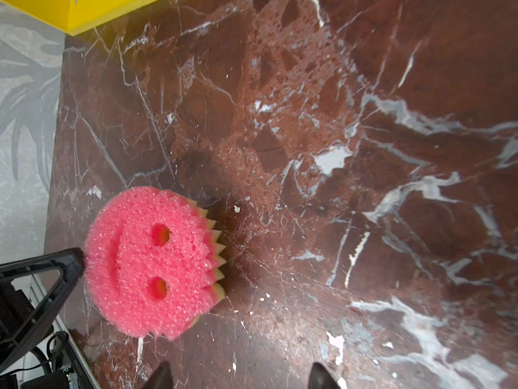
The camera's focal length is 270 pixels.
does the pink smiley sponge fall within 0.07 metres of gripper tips no
